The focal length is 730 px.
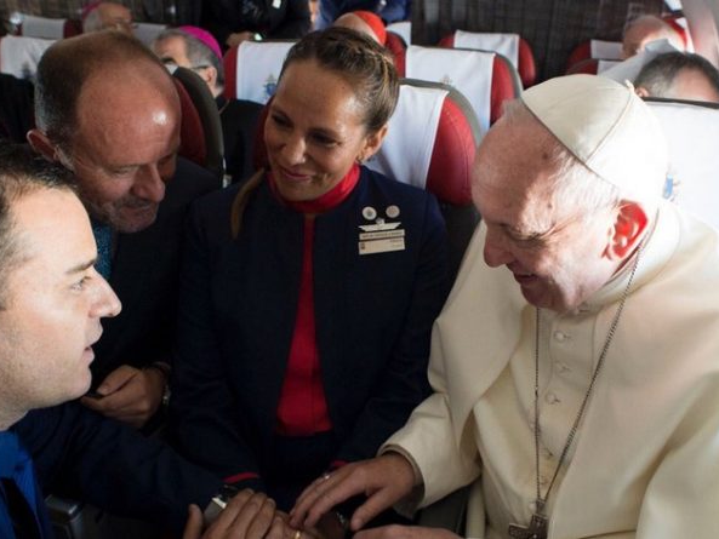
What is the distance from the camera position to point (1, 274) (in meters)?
1.05

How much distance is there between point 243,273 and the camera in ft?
5.99

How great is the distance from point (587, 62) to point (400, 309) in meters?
3.09

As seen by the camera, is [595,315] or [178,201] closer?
[595,315]

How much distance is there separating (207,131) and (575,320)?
137 cm

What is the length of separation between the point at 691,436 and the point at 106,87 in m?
1.37

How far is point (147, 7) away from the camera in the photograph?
6255 mm

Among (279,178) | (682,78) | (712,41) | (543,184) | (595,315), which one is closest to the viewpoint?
(543,184)

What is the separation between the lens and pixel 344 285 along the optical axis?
5.95 feet

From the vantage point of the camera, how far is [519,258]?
1362 mm

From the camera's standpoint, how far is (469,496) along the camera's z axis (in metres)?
1.79

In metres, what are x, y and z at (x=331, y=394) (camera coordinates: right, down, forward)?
(-0.07, 0.31, 1.84)

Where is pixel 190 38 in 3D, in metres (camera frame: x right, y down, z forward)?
(-0.85, -1.17, 3.65)

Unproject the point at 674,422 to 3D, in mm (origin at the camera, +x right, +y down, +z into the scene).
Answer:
(548, 266, 1314)

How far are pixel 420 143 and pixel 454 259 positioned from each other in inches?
14.1

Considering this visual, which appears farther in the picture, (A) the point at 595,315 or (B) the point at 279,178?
(B) the point at 279,178

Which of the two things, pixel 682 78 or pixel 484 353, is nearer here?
pixel 484 353

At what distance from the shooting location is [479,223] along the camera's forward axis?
190 cm

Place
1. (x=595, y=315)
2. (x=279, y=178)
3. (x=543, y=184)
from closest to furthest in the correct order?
(x=543, y=184)
(x=595, y=315)
(x=279, y=178)

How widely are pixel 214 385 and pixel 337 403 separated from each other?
1.07ft

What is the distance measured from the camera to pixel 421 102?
1974 mm

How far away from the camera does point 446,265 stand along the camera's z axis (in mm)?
1885

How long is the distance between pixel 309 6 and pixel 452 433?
444 centimetres
